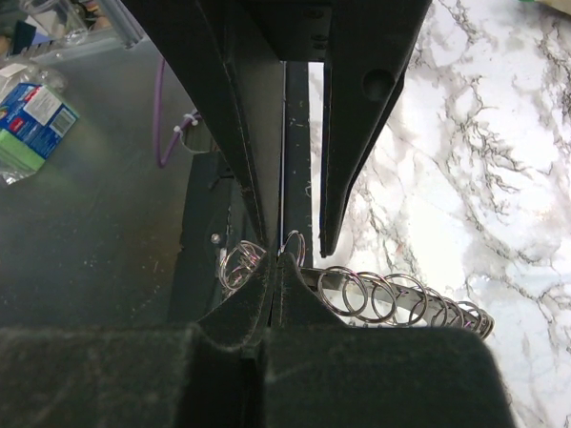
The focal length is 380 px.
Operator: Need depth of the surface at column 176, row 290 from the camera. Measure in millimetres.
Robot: I'd say 423 mm.
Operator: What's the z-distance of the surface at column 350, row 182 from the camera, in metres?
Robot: Its depth is about 0.124 m.
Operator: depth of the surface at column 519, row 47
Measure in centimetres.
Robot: I'd estimate 46.5 cm.
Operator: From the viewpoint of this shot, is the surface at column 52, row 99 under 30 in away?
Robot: Yes.
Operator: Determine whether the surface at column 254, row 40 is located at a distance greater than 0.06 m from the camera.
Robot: Yes.
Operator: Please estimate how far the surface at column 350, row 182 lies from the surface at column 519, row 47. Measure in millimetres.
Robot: Around 484 mm.
